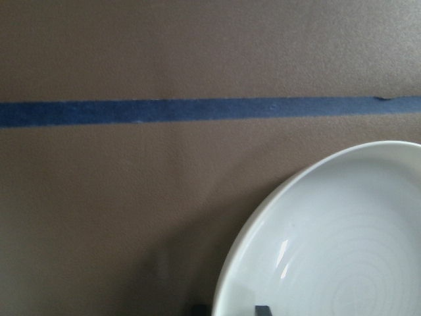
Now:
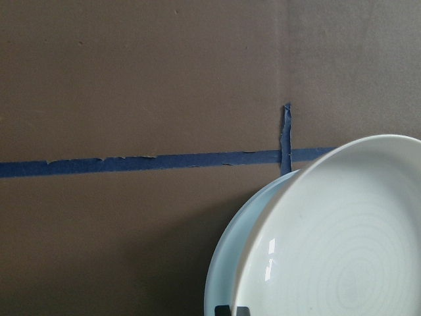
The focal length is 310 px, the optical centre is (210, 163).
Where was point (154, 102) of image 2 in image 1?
out of view
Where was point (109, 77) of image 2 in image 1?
out of view
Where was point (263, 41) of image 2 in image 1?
out of view
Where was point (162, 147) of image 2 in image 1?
out of view
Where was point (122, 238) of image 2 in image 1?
out of view
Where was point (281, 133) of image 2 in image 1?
out of view
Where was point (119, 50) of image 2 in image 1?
out of view
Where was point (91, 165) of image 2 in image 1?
out of view
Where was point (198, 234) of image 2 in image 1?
out of view
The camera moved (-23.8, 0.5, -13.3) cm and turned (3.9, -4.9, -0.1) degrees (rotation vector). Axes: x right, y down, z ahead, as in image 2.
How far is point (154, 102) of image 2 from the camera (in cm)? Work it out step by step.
In image 1: out of view, so can't triangulate
Depth: about 21.1 cm
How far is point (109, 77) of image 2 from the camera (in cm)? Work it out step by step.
In image 1: out of view, so can't triangulate
Depth: about 20.5 cm
